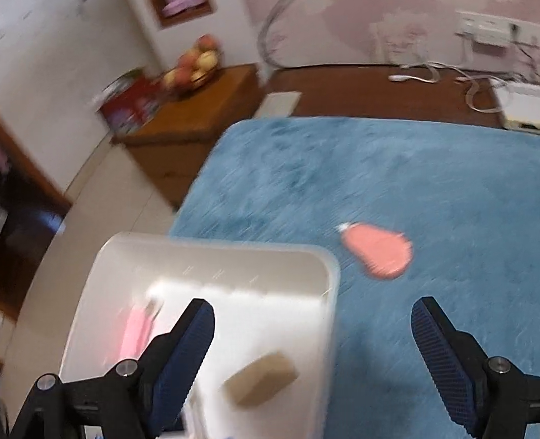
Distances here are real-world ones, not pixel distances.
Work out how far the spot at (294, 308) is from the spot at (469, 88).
roughly 93.4 centimetres
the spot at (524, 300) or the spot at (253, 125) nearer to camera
the spot at (524, 300)
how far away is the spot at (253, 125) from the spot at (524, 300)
roughly 41.7 centimetres
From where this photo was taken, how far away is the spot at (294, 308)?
roughly 27.6 centimetres
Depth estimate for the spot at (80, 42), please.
roughly 155.8 centimetres
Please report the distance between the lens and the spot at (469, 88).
roughly 78.3 centimetres
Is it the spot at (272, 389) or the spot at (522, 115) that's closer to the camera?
the spot at (272, 389)
